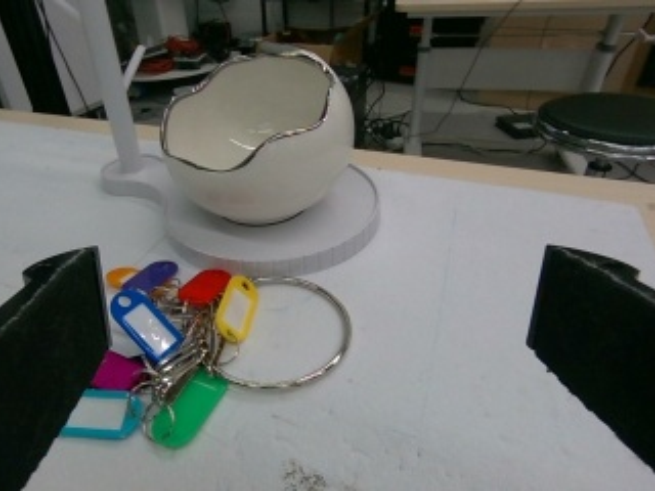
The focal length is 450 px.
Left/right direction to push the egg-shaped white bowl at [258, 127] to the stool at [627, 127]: right.
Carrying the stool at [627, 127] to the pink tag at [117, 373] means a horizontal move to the left in the frame.
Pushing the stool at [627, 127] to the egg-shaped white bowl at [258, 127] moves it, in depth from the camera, closer
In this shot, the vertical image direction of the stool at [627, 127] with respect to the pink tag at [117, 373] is up.
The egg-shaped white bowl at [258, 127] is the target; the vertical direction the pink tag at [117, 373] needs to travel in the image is up.
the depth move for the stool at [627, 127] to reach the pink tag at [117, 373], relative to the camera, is closer
